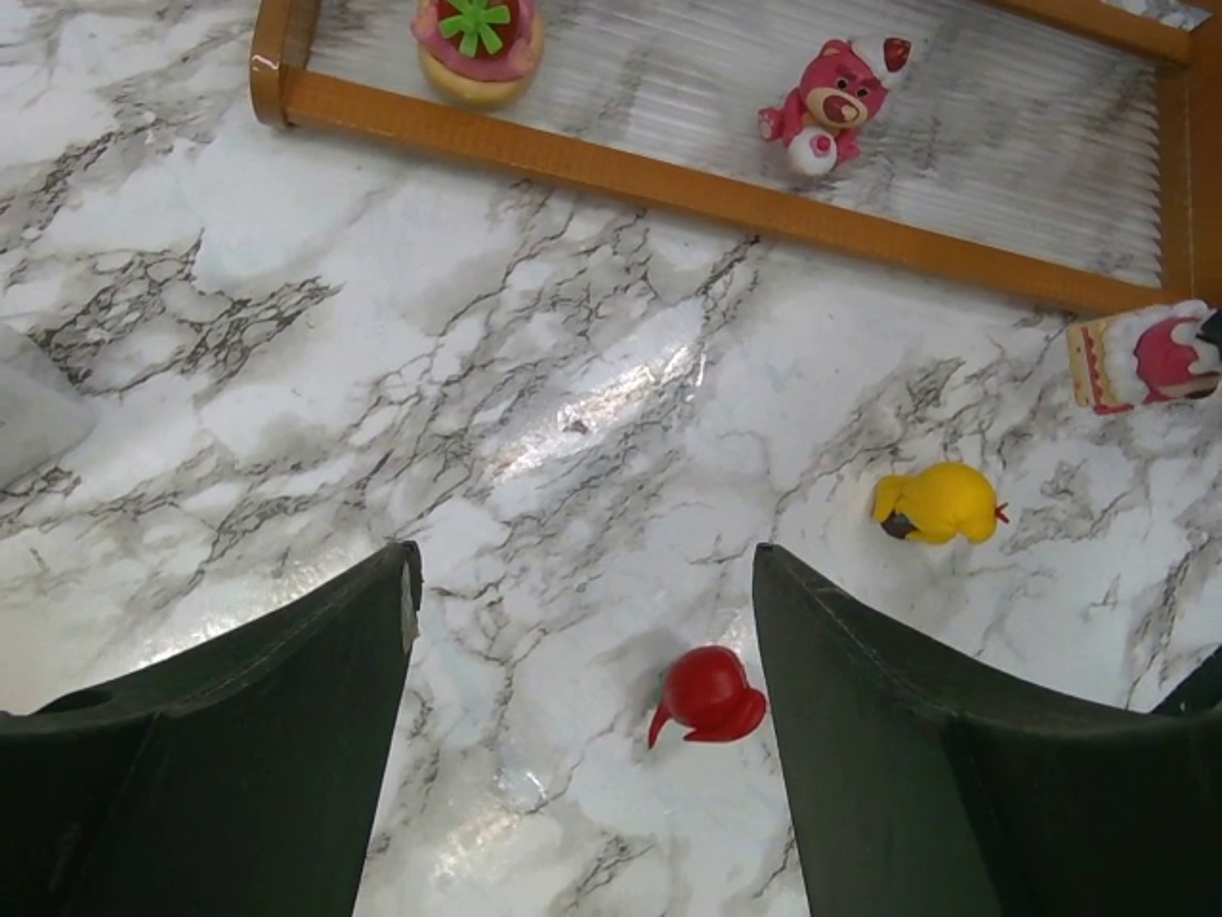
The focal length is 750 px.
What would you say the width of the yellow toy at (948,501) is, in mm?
Maybe 34 millimeters.

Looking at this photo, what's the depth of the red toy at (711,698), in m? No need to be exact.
Close to 0.28 meters.

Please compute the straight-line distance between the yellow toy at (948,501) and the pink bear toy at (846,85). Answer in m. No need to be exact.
~0.18 meters

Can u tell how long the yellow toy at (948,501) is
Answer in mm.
around 54 millimeters

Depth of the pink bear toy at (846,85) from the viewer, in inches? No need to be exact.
Roughly 13 inches from the viewpoint.

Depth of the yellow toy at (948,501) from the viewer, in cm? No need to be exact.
Close to 32 centimeters.

